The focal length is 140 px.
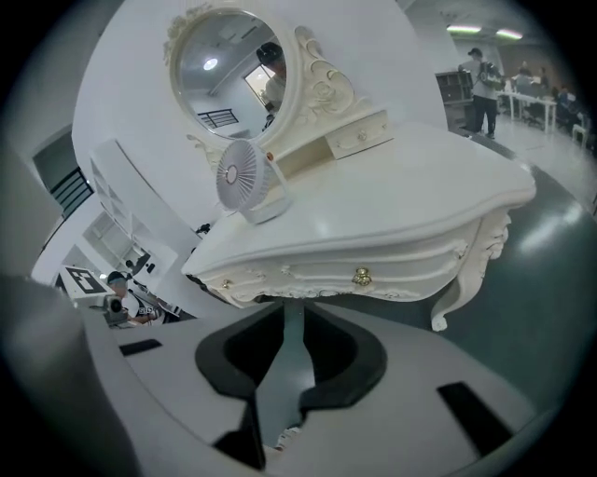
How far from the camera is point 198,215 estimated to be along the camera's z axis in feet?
2.612

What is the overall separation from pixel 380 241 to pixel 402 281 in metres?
0.117

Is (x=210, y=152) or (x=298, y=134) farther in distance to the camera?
(x=210, y=152)

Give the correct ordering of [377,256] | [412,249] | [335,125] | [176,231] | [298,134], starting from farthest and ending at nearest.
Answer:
[176,231]
[298,134]
[335,125]
[377,256]
[412,249]

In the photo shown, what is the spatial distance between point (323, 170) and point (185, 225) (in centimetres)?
109.1

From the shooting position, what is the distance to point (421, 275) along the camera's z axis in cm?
16.4

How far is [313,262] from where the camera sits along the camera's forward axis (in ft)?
0.737

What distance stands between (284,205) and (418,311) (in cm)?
77.4

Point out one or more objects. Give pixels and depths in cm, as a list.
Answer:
- gold knob (360, 277): 20.1 cm

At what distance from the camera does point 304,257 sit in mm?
201

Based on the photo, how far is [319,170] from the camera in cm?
34.3

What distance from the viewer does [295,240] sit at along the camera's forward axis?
193 mm

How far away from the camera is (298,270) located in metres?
0.272

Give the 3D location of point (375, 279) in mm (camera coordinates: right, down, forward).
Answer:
(126, 71, 205)

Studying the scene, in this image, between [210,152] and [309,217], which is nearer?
[309,217]

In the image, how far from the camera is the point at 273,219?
28.1 cm

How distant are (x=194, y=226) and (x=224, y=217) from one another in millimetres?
513

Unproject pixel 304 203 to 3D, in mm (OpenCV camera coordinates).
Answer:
(14, -61, 260)
